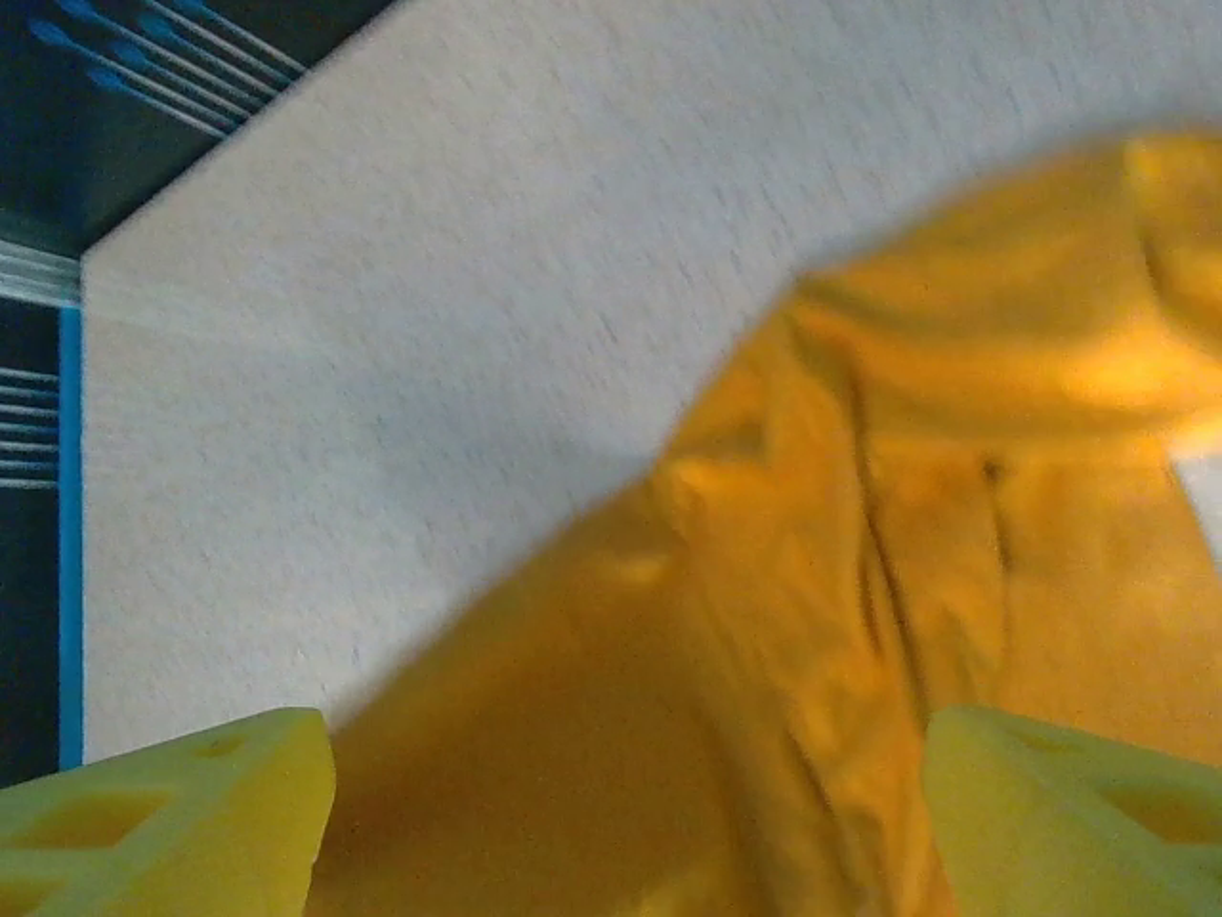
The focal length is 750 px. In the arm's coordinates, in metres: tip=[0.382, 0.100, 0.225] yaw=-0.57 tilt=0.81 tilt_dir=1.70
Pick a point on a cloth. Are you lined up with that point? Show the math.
Cloth: pixel (913, 511)
Where the gripper would land if lowered vertically: (952, 621)
Gap right in the picture: about -0.011 m
Gap up in the picture: about 0.040 m
Picture right, in the arm's axes = (cos(yaw), sin(yaw)) = (cos(-0.57), sin(-0.57)) = (0.842, -0.540)
Picture up, in the arm's axes = (-sin(yaw), cos(yaw)) = (0.540, 0.842)
Move = gap right * picture right + gap up * picture up = -0.011 * (0.842, -0.540) + 0.040 * (0.540, 0.842) = (0.012, 0.040) m
Target = tip + move = (0.382, 0.100) + (0.012, 0.040) = (0.394, 0.140) m
Distance to move = sqrt(0.012^2 + 0.040^2) = 0.042 m
Lined up (within 0.02 m)? 0.042 >= 0.02, so no
